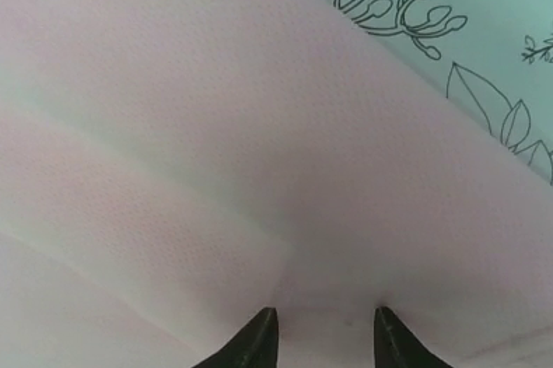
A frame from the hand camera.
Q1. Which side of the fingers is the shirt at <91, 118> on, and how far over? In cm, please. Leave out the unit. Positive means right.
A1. -5.7

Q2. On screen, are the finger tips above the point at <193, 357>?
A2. yes

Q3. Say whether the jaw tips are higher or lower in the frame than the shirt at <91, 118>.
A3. lower

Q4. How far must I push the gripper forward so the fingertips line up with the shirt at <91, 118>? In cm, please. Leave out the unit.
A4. 2.9

